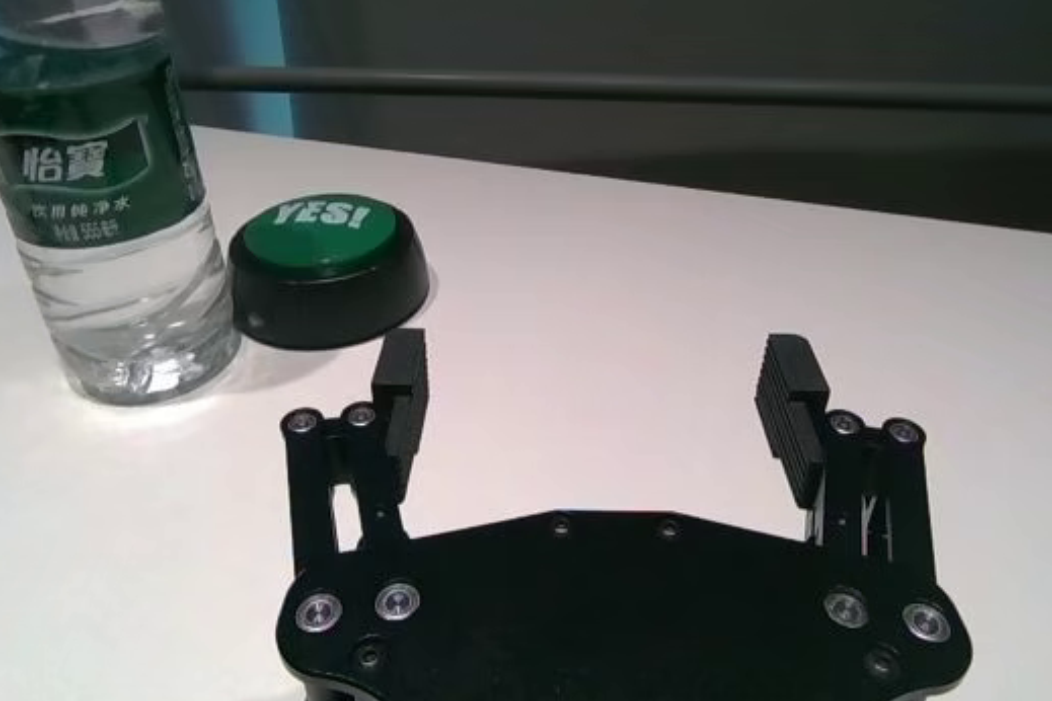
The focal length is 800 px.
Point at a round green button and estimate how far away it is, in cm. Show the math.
Location: (337, 231)
Opposite edges: (252, 218), (388, 244)
Span in the image = sqrt((388 - 252)**2 + (244 - 218)**2) = 138 px
Real span ~ 6.1 cm
Distance = focal length * real span / span in the image = 800 * 6.1 / 138 = 35.4 cm
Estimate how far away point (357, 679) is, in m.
0.093
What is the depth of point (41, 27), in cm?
22.0
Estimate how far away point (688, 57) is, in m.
0.898
